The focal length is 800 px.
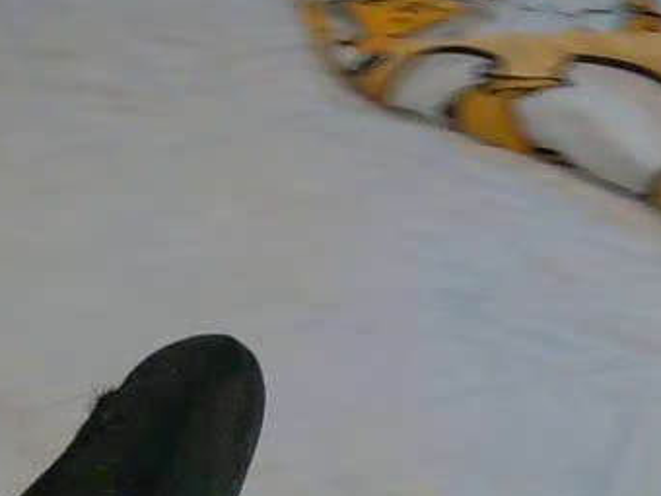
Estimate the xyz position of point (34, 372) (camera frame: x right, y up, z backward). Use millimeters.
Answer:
(-143, -62, -399)

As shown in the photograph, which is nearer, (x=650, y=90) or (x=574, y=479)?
(x=574, y=479)

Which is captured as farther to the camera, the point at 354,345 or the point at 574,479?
the point at 354,345

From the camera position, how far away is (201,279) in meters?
0.445

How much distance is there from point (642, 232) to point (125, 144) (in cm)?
36.0

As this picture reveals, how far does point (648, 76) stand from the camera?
1.541 feet

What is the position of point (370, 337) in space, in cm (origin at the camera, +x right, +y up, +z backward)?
(2.0, -4.5, -38.7)

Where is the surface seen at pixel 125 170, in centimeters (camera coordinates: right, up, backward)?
(-13.6, 5.0, -55.9)

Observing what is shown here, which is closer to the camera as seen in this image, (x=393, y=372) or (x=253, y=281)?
(x=393, y=372)

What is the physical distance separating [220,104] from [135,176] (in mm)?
108

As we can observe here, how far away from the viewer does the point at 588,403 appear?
336 millimetres

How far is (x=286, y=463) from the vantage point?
33.0 cm

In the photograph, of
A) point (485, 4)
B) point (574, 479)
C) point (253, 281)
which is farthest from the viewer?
point (485, 4)

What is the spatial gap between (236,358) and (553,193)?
402 millimetres

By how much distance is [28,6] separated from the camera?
34.52 inches

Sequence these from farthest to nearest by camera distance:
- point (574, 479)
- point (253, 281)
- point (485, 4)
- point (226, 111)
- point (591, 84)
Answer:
point (485, 4), point (226, 111), point (591, 84), point (253, 281), point (574, 479)

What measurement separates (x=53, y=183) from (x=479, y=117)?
28.5cm

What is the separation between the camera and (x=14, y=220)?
519mm

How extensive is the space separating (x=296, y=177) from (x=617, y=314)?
0.230 meters

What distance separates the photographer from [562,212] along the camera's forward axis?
1.481 ft

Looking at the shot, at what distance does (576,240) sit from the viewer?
42.9cm

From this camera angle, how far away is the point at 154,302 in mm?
434
